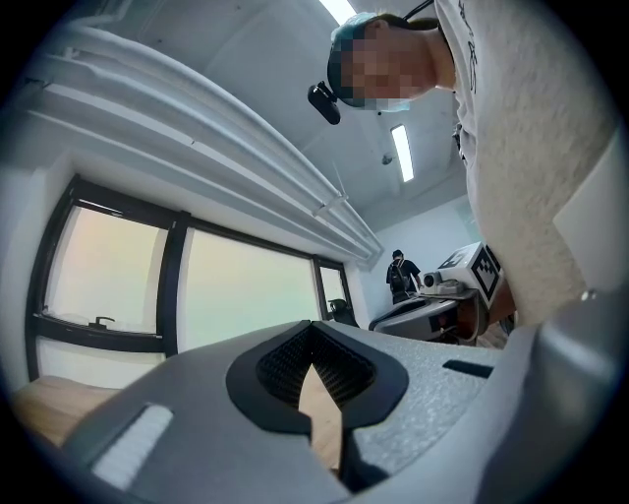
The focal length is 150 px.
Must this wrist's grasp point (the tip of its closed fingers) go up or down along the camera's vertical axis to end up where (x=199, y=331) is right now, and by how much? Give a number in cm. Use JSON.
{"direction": "down", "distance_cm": 50.7}

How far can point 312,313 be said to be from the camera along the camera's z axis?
5.829 ft

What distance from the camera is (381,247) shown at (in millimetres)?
3156

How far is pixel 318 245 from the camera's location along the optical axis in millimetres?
1888

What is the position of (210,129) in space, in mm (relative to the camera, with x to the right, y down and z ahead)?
(-578, -681, 612)

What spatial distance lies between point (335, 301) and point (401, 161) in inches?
89.87

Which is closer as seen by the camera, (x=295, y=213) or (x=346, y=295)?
(x=295, y=213)

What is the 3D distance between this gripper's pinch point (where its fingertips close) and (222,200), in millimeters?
1126

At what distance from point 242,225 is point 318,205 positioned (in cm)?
76.1

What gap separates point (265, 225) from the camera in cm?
128.2

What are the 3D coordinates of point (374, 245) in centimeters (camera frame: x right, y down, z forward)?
(129.9, -6.7, 295.1)

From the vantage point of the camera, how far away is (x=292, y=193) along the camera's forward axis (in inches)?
48.56

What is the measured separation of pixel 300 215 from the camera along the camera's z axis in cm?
160.8

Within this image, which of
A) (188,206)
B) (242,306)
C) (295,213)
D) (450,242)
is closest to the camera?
(188,206)

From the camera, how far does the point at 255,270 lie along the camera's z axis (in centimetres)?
136.3

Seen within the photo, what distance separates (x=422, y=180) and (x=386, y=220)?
1378mm

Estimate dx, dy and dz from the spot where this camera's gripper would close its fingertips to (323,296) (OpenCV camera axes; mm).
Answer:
(150, 606, 1875)

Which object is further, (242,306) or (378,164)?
(378,164)

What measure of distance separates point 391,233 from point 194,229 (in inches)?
143.72

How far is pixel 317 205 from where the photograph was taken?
1.467 metres

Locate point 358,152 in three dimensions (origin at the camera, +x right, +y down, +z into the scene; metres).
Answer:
(0.787, -1.657, 2.231)

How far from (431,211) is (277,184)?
11.376 feet

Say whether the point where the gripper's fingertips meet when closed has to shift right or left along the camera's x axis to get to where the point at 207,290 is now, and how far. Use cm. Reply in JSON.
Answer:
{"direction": "left", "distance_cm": 78.2}

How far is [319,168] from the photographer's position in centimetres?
246.5

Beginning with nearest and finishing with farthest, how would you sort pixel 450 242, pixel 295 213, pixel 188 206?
pixel 188 206, pixel 295 213, pixel 450 242

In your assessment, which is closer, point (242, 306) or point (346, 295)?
point (242, 306)

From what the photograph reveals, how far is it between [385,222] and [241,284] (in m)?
3.431
